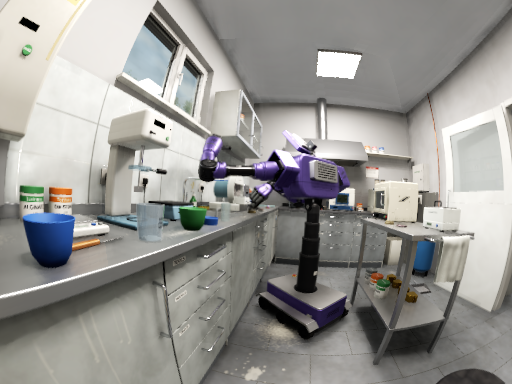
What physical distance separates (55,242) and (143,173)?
3.388 feet

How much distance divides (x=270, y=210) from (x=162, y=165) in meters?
1.32

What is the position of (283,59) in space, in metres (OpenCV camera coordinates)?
(0.382, -1.839, 2.276)

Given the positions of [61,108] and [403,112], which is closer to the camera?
[61,108]

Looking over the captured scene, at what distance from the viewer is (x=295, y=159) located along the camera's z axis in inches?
55.23

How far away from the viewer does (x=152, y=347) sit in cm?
38.1

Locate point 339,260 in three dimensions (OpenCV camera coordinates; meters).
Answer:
(1.296, 1.064, 2.730)

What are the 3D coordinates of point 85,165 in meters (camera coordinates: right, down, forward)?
(-0.825, -0.128, 0.691)

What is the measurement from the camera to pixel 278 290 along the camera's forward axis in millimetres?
1537

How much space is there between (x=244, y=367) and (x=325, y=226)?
2.32m

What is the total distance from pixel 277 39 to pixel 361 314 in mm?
3122

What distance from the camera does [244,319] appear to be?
4.642ft

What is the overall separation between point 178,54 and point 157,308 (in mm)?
1879

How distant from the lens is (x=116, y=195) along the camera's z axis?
2.274 feet

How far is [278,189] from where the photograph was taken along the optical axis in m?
1.85

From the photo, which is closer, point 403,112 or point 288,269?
point 288,269

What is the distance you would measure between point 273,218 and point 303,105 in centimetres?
233.0

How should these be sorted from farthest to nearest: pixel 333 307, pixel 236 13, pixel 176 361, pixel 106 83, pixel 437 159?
pixel 437 159
pixel 236 13
pixel 333 307
pixel 106 83
pixel 176 361

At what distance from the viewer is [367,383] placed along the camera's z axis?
0.60m

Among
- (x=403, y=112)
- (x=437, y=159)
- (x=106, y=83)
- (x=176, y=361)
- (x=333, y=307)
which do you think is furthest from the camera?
(x=403, y=112)

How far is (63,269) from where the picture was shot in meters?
0.20

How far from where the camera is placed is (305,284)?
144.5 cm

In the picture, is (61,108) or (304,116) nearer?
(61,108)
